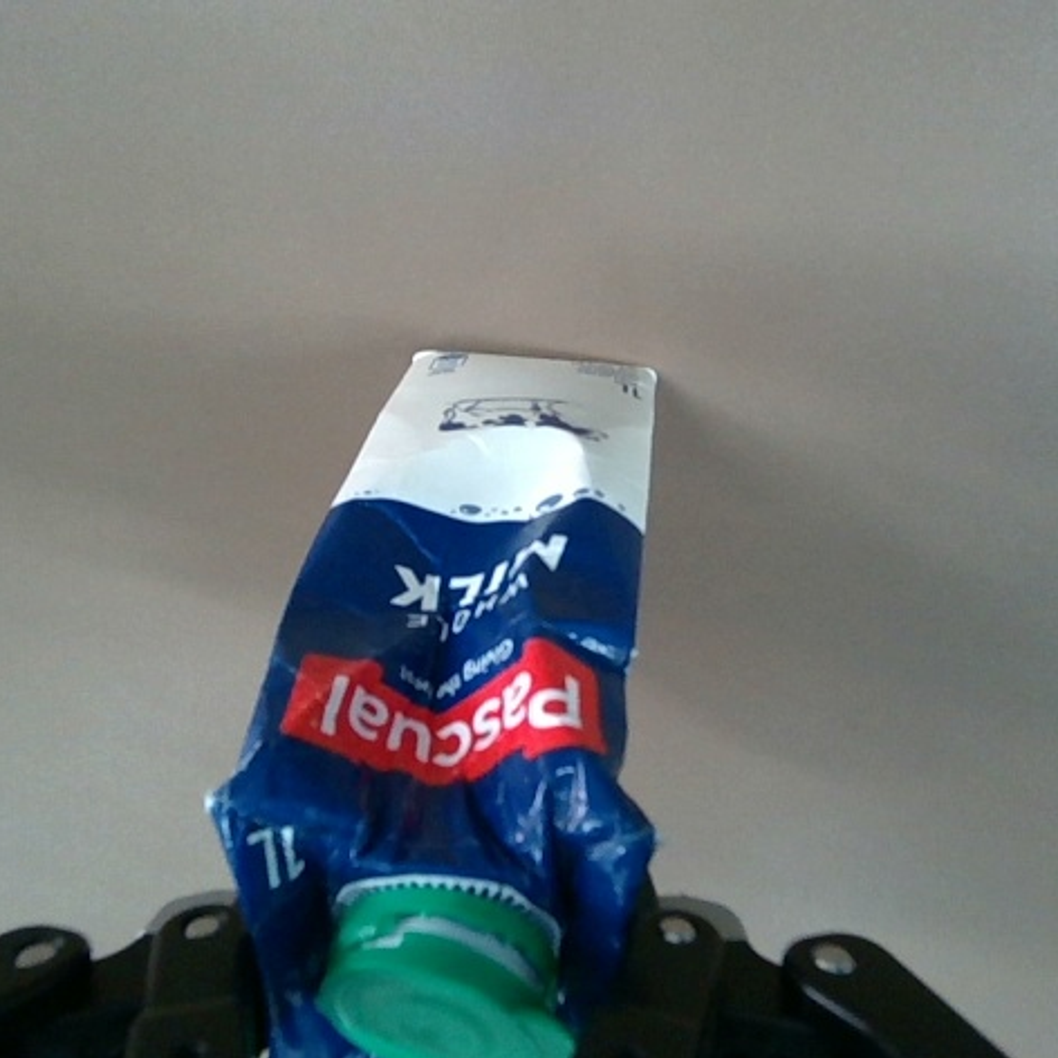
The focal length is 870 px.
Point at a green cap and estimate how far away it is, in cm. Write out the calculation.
Position in the image: (442, 987)
Edges: (323, 980), (557, 980)
Apparent size = 557 - 323 = 234 px
Actual size ≈ 2.9 cm
Depth = focal length * actual size / apparent size = 870 * 2.9 / 234 = 10.8 cm
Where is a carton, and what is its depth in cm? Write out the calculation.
Position in the image: (465, 675)
Edges: (254, 712), (626, 714)
Apparent size = sqrt((626 - 254)^2 + (714 - 712)^2) = 372 px
Actual size ≈ 5.2 cm
Depth = focal length * actual size / apparent size = 870 * 5.2 / 372 = 12.2 cm
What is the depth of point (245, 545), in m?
0.309
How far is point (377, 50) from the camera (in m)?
0.229
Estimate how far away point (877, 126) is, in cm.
22.2
